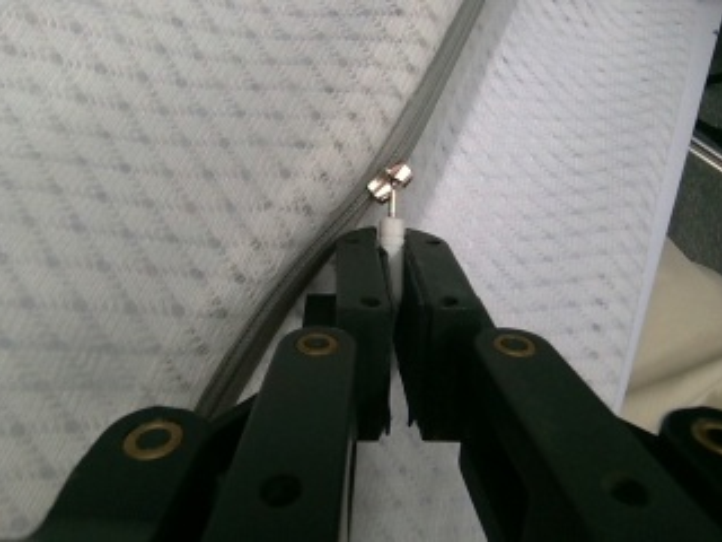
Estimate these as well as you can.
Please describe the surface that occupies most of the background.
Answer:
White textured mesh-like fabric
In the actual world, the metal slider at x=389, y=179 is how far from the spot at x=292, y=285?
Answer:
roughly 3.3 cm
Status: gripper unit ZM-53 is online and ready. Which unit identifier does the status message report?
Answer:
ZM-53
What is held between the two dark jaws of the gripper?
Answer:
A small white cylindrical piece
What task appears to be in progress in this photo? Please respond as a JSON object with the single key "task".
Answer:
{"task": "moving a zipper by its pull"}
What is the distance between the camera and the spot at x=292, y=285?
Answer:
roughly 10.7 cm
